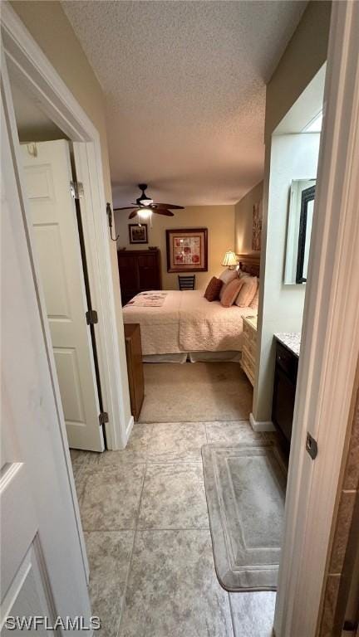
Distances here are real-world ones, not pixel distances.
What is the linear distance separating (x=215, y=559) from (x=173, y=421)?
1.10 metres

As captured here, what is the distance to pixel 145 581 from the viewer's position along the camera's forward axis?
1170 mm

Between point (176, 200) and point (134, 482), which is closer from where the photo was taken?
point (134, 482)

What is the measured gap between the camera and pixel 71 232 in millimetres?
1539

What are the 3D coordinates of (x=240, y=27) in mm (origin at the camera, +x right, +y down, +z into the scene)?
(282, -1344, 1178)

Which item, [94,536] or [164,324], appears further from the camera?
[164,324]

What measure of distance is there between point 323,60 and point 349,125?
2.89 feet

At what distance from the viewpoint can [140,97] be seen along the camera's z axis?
1.68 metres

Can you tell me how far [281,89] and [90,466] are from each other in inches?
105

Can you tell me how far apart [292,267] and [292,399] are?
2.91 feet

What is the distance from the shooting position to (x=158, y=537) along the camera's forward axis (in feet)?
4.43

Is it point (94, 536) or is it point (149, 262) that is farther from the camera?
point (149, 262)

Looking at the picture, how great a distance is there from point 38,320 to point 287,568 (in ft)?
3.71

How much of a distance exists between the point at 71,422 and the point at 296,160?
2385 millimetres

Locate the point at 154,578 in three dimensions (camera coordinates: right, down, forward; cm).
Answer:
(-12, 120, 118)

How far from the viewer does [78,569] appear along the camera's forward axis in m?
0.90

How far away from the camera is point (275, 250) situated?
1764 mm

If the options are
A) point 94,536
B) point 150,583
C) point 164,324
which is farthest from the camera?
point 164,324

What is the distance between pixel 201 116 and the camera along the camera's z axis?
6.32 ft

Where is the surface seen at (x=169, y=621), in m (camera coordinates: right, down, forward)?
(-0.04, 1.24, 1.04)

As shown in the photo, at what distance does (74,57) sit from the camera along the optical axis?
3.92ft

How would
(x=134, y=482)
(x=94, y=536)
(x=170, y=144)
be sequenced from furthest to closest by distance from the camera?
(x=170, y=144) → (x=134, y=482) → (x=94, y=536)

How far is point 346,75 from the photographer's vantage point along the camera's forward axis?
0.50 metres
